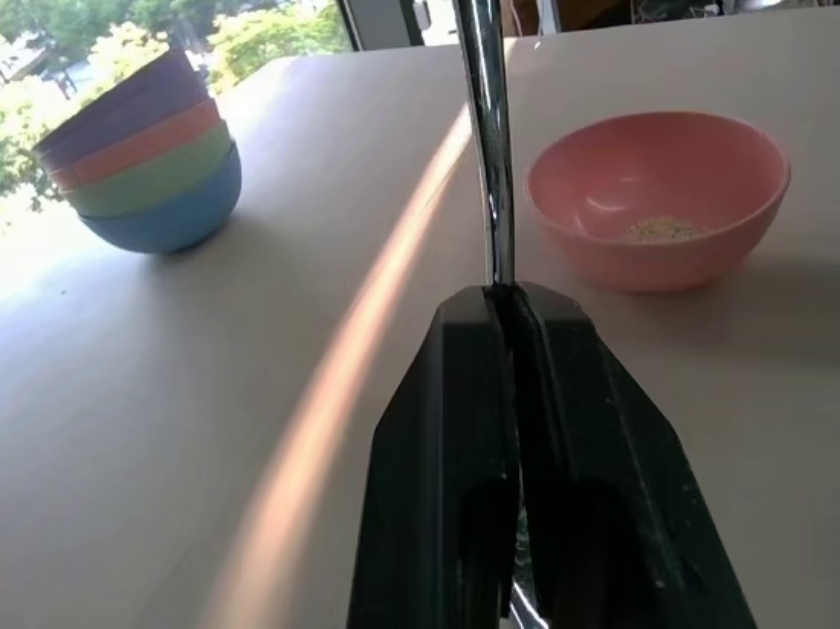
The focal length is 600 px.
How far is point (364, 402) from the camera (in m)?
0.283
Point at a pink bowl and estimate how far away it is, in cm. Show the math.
Pixel: (659, 203)
Edge pixels: (533, 202), (781, 202)
Size in pixels = 781 - 533 = 248 px
Actual size ≈ 12.5 cm
Depth = focal length · actual size / size in pixels = 600 · 12.5 / 248 = 30.2 cm
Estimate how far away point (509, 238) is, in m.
0.102
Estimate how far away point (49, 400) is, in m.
0.337
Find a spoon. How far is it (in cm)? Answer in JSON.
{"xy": [483, 93], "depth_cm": 9.3}
